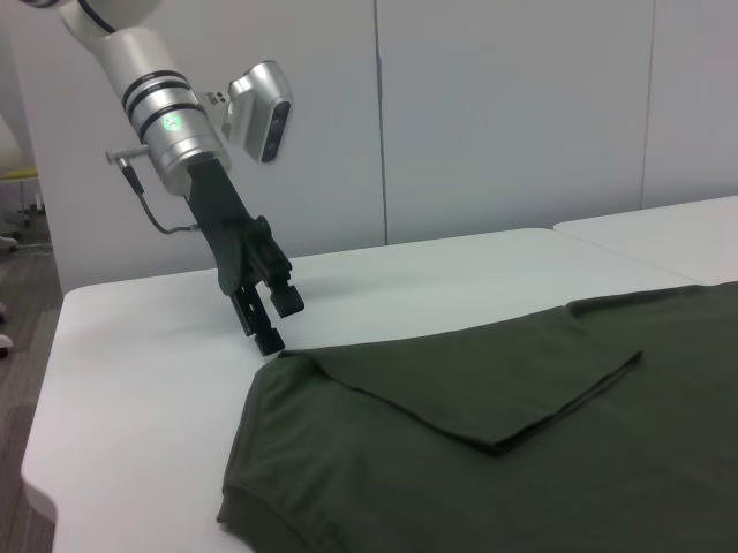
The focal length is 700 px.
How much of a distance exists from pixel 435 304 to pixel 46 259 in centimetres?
289.8

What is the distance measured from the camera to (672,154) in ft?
3.345

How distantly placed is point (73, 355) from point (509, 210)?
23.89 inches

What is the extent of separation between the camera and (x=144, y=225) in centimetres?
84.4

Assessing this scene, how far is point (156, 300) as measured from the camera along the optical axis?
705mm

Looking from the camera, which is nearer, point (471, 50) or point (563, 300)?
point (563, 300)

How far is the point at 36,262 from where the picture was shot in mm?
3117

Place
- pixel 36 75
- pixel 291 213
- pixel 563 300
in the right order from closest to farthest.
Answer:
1. pixel 563 300
2. pixel 36 75
3. pixel 291 213

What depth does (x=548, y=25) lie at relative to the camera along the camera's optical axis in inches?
35.95

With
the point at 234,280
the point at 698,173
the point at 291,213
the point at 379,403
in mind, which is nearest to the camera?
the point at 379,403

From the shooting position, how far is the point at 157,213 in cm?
84.5

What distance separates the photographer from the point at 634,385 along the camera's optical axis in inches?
18.75

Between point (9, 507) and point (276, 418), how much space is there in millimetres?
1166

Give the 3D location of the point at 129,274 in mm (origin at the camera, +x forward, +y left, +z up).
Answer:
(852, 298, 4)

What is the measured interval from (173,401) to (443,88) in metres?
0.572

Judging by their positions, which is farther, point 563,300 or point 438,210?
point 438,210

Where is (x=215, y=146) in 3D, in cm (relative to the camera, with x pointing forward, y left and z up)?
(55.6, 12.7, 10.5)

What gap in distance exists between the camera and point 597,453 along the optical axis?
1.320 ft

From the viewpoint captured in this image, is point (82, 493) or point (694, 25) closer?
point (82, 493)

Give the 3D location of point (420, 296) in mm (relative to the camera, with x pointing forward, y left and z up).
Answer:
(681, -44, -18)

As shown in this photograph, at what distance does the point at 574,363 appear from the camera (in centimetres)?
51.2

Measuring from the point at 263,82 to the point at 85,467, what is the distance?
1.117 feet

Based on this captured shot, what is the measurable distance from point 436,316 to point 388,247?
0.253 metres
